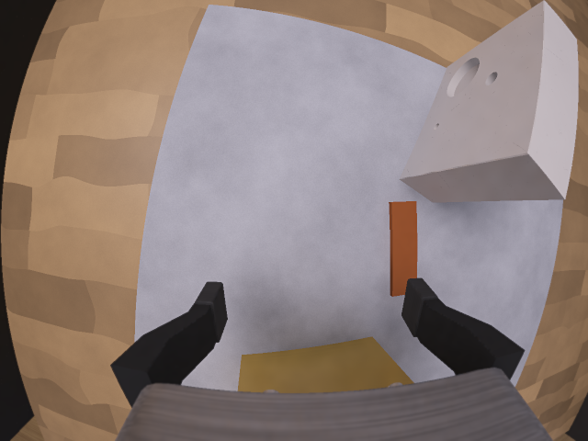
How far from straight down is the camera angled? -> 7°
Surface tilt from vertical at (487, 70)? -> 0°
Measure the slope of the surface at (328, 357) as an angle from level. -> 90°
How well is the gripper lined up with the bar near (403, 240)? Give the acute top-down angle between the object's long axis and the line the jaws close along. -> 88°
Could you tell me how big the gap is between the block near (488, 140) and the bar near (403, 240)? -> 0.8 cm
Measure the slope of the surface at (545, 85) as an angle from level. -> 2°
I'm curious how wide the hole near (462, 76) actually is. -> 4.0 cm
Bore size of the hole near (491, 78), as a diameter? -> 1.1 cm
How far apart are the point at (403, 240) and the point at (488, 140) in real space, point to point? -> 10.5 cm
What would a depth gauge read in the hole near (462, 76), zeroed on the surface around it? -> 0.7 cm
